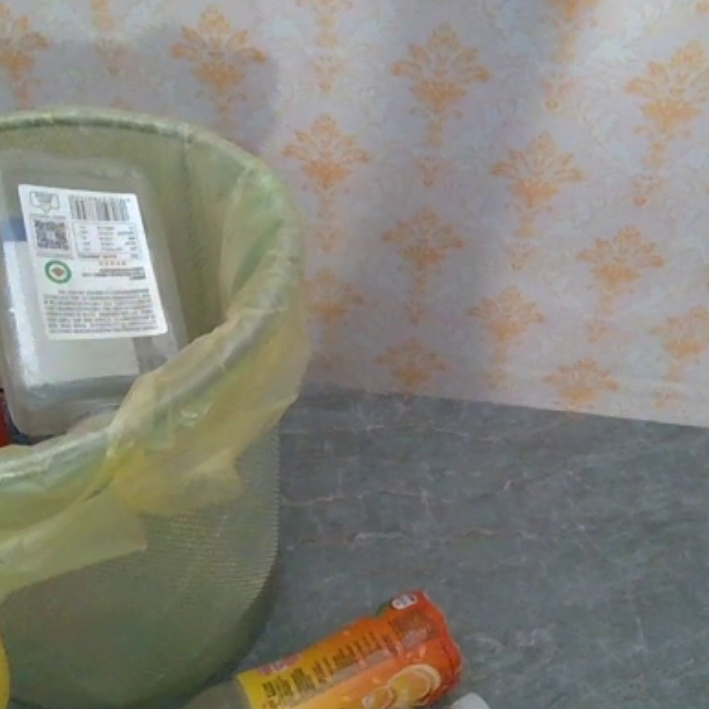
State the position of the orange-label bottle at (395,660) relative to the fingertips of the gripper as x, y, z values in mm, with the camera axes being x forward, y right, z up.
(319, 18, -124)
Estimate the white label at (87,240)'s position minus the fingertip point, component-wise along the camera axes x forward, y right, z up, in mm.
(273, -141, 108)
